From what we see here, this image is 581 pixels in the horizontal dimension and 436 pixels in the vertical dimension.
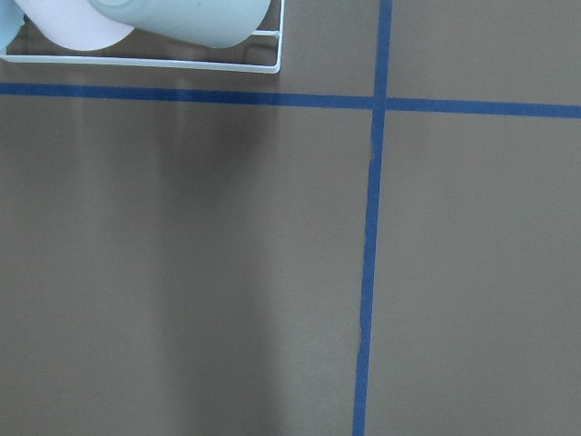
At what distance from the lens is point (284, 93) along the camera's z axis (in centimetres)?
33.8

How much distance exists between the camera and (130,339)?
355 mm

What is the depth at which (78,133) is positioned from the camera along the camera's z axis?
1.132 feet

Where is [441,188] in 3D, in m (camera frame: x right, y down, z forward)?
(0.121, -0.023, 0.340)

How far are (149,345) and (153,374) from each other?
25mm

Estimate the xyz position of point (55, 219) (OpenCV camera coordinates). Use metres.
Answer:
(-0.197, 0.002, 0.350)

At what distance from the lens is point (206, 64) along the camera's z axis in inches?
13.04

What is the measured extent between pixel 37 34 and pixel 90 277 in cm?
20.2

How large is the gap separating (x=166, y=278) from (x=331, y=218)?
146mm

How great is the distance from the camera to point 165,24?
0.644ft

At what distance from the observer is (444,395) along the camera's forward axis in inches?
13.86

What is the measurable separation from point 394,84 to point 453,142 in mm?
66

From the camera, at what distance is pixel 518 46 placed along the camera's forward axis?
1.086 ft

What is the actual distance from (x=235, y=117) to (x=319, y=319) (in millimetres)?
180

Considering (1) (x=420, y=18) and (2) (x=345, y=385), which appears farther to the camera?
(2) (x=345, y=385)

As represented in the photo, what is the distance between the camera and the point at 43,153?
0.35 metres

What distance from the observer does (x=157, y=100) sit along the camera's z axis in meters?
0.34

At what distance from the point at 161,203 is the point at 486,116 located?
27.2cm

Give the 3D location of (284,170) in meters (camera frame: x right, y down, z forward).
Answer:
(-0.006, -0.038, 0.342)
